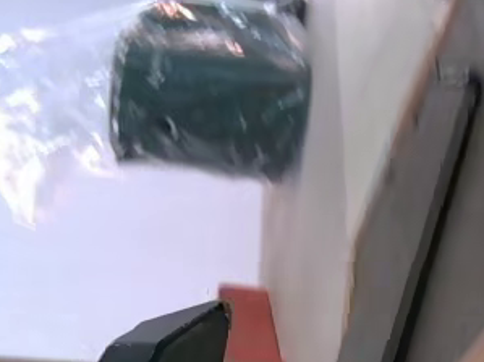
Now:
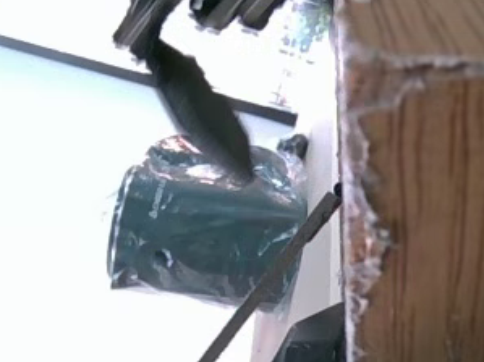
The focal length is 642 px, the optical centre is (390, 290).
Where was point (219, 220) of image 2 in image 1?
[221, 86]
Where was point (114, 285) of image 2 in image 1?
[120, 158]
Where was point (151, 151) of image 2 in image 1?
[142, 15]
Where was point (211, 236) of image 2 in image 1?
[214, 103]
